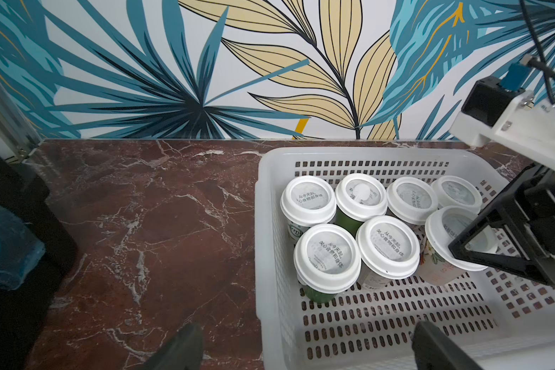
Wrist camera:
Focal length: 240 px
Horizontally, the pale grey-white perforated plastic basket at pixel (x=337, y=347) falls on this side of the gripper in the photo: right
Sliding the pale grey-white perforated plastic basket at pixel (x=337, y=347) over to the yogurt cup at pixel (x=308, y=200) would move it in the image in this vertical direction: up.
